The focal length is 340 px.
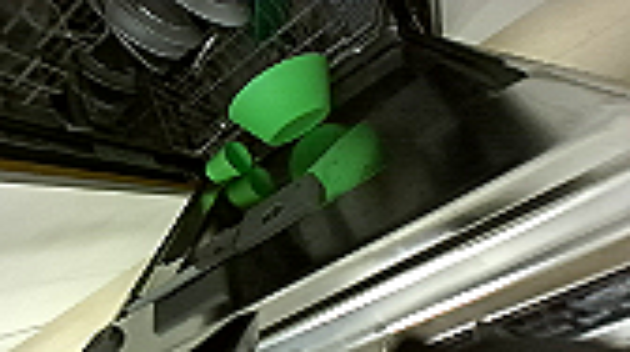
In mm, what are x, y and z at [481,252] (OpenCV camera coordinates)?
(83, 38, 167)

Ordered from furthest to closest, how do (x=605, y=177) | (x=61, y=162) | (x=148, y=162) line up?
(x=148, y=162) → (x=61, y=162) → (x=605, y=177)

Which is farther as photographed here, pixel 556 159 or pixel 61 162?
pixel 61 162

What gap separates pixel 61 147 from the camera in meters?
0.527

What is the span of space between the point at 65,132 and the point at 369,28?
53.1cm

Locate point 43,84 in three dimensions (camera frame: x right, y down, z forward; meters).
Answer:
(-0.372, -0.126, 0.464)

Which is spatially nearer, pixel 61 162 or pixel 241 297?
pixel 241 297

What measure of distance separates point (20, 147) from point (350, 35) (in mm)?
536

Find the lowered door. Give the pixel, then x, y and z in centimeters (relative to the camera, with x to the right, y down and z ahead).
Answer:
(470, 252), at (7.7, 3.8, 16.8)

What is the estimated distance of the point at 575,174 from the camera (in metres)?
0.154

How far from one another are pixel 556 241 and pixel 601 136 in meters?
0.052

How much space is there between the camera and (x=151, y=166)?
2.061 ft

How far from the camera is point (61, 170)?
20.34 inches

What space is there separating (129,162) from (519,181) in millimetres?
612

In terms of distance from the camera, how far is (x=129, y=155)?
23.92 inches

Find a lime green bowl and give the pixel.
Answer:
(283, 95)

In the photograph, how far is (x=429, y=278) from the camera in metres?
0.175

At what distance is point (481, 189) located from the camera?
0.173m

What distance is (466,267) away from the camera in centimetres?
17.0
